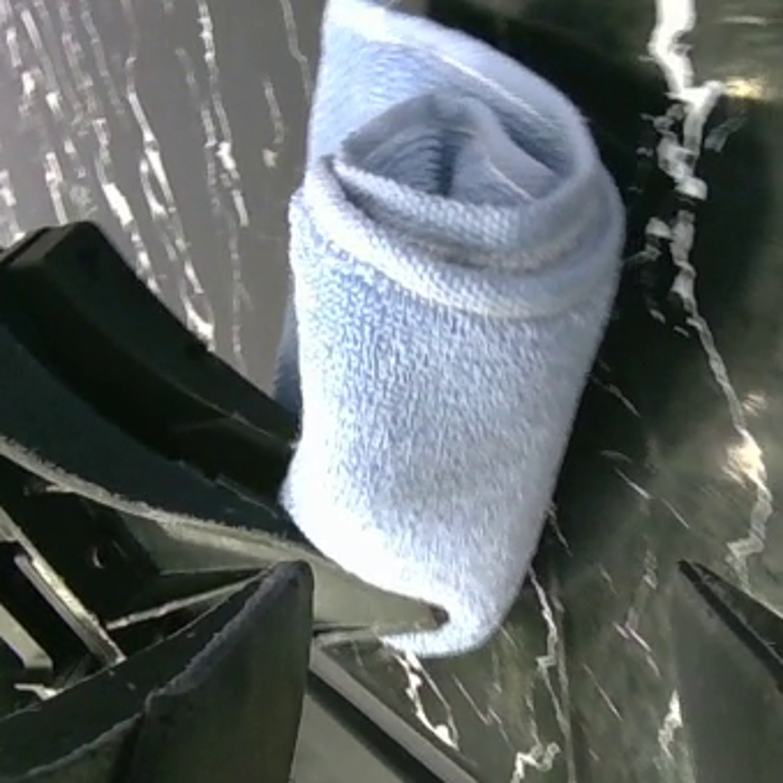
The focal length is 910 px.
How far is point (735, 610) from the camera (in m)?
0.117
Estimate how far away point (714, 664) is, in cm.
11.7
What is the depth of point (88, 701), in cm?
8.9
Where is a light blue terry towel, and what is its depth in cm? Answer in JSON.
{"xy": [456, 211], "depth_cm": 14.4}
